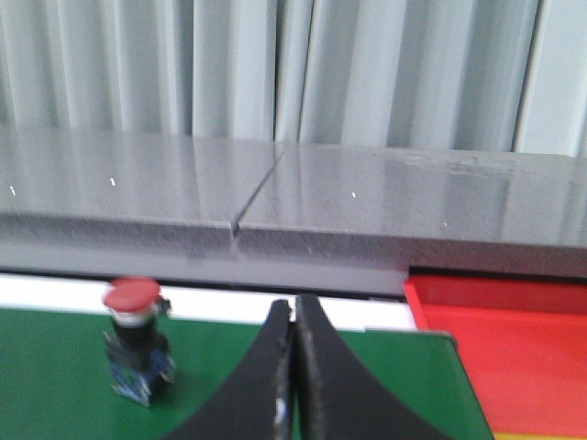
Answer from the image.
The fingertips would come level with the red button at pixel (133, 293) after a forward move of 6.0 in.
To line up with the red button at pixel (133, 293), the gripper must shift left.
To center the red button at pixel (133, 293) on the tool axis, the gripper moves 4.1 in to the left and 3.2 in down.
